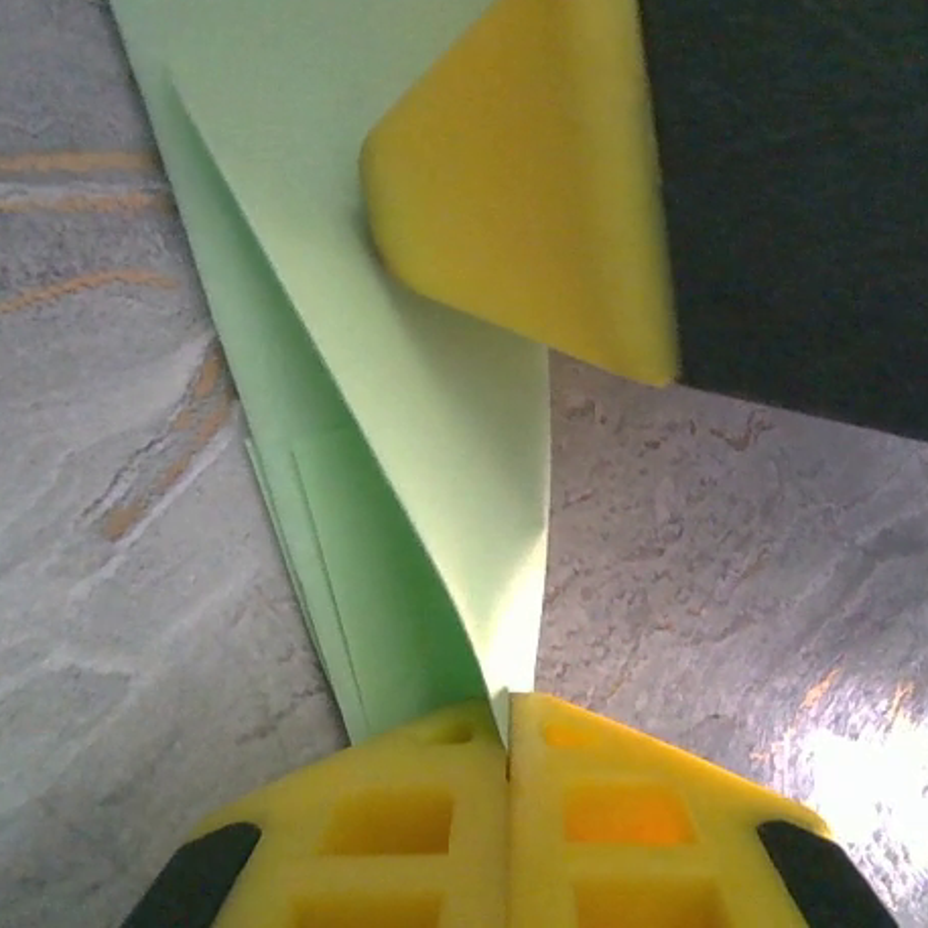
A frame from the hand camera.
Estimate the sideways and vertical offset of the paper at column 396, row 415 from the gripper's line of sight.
0.5 in left, then 1.4 in up
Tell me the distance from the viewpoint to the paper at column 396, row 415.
roughly 3.6 in
